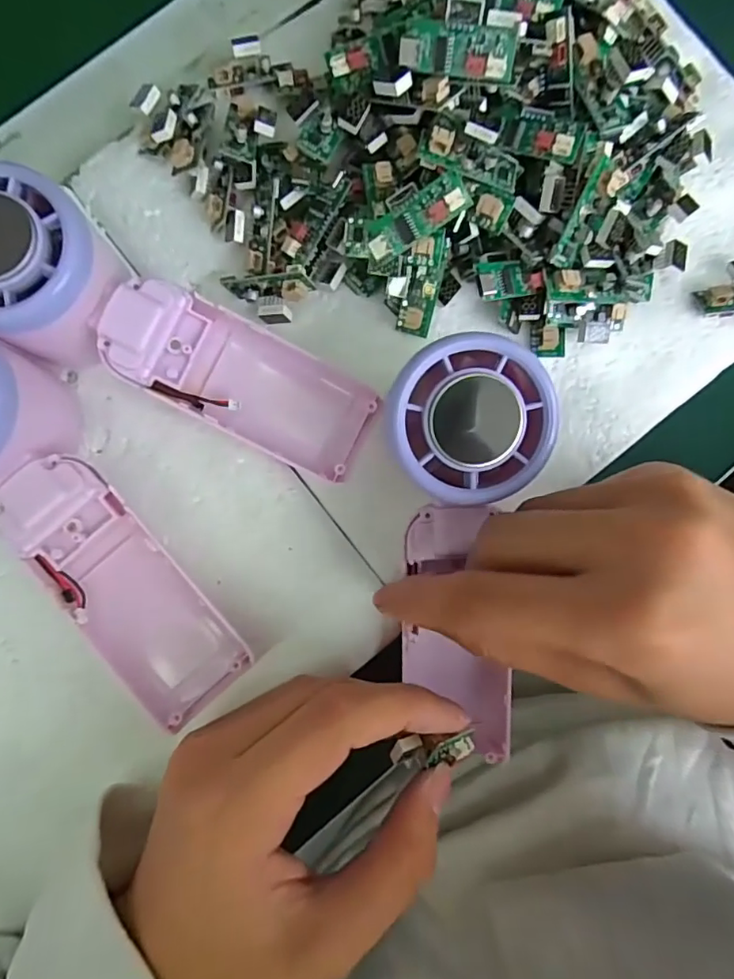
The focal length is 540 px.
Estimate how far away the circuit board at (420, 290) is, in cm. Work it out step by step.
Opposite edges: (441, 230), (411, 334)
Real size ≈ 4.4 cm
Size in the image = √((441 − 411)² + (334 − 230)²) = 108 px
Distance from the camera = focal length × real size / size in the image = 540 × 4.4 / 108 = 22.0 cm
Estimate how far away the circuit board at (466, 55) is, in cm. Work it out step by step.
Opposite edges: (399, 45), (515, 57)
Real size ≈ 4.1 cm
Size in the image = √((515 − 399)² + (57 − 45)²) = 117 px
Distance from the camera = focal length × real size / size in the image = 540 × 4.1 / 117 = 18.9 cm
